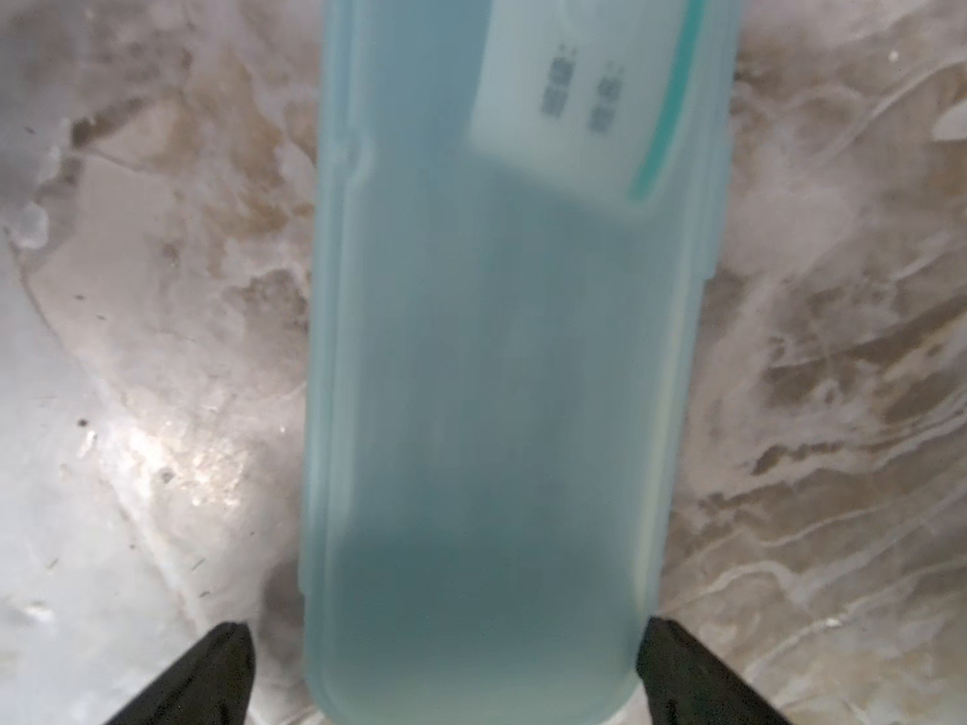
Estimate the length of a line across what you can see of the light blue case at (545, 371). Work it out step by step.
Physical span ≈ 8.9 cm
Opposite edges: (310, 361), (687, 378)
Span in the image = √((687 − 310)² + (378 − 361)²) = 377 px
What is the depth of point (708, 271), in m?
0.10
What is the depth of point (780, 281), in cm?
10.7
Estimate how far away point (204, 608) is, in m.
0.10
